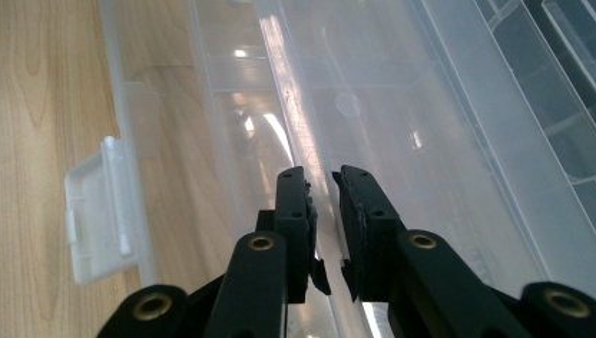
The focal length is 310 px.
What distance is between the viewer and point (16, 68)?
9.82 inches

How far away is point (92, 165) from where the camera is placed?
7.13 inches

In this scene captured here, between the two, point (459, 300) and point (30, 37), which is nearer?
point (459, 300)

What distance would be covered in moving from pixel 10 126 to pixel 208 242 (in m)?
0.171

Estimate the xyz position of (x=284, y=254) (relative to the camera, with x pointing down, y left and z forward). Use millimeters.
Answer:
(18, 3, 67)

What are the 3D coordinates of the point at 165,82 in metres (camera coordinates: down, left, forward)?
(-0.082, 0.125, 0.292)

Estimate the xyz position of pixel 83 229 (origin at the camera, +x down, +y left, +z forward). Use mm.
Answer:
(35, 124, 179)

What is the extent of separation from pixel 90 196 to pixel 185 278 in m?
0.093

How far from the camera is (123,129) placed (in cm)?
16.3

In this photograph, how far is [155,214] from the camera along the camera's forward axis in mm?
245

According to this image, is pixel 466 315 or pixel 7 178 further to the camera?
pixel 7 178

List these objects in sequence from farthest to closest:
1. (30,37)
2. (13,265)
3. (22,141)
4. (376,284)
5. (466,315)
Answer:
(30,37), (22,141), (13,265), (376,284), (466,315)

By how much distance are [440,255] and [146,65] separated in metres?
0.308

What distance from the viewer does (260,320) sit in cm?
5.0

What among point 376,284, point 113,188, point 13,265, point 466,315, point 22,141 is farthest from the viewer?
point 22,141

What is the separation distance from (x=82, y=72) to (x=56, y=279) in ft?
0.563

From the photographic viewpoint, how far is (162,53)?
0.995 ft

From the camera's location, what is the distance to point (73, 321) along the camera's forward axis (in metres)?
0.201

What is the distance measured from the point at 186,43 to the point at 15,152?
0.576 ft

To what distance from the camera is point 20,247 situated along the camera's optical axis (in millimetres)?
206

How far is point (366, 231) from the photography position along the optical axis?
7.9cm

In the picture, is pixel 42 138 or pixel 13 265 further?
pixel 42 138

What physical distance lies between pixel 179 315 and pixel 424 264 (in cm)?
4.8
